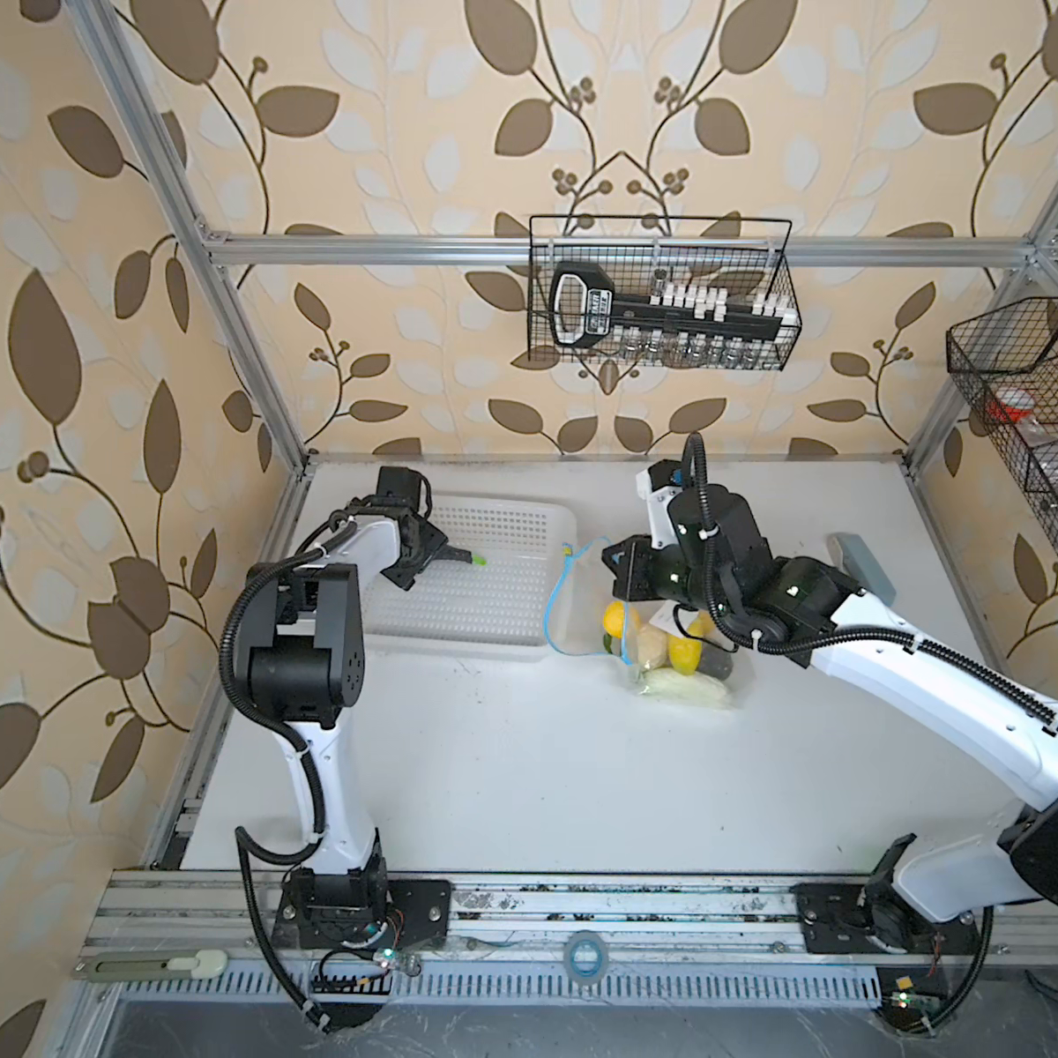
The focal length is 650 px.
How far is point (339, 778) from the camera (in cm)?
59.7
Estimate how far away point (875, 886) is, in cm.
66.5
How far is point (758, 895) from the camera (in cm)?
77.8
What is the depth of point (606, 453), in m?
1.267
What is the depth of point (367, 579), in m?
0.675
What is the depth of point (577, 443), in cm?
125.0
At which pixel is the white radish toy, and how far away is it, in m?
(701, 690), 0.892 m
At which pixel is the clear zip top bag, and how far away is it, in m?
(671, 655), 0.889 m
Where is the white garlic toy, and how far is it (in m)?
(652, 650), 0.894 m
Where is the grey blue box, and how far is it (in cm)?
(852, 555), 102.4 cm
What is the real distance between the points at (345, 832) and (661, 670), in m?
0.447
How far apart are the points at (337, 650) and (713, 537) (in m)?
0.333
